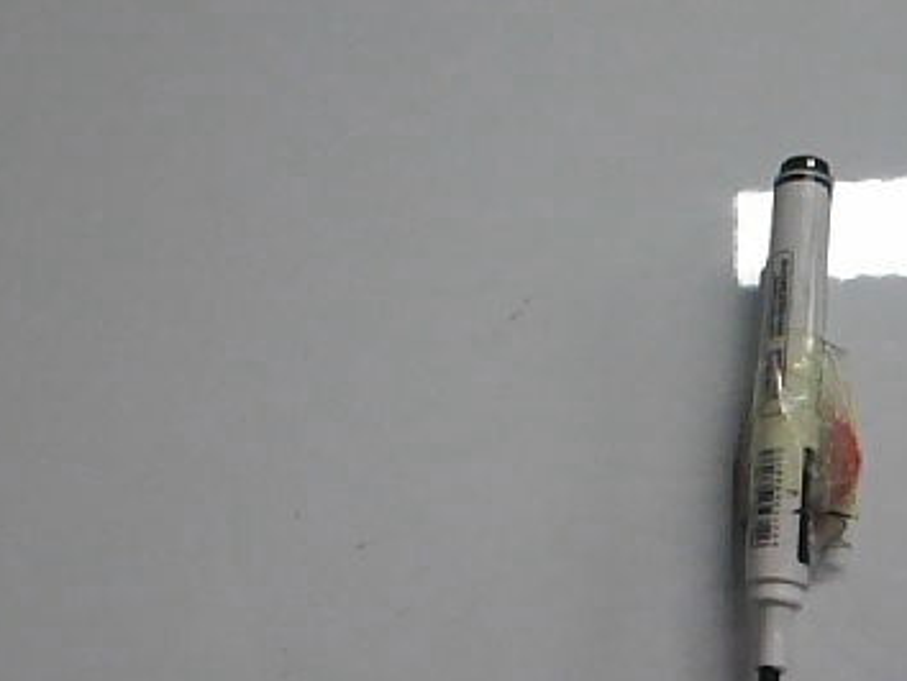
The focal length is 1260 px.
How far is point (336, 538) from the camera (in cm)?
30.7
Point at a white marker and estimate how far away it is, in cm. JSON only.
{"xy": [785, 428], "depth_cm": 29.3}
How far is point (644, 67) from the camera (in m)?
0.36
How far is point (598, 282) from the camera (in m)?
0.34
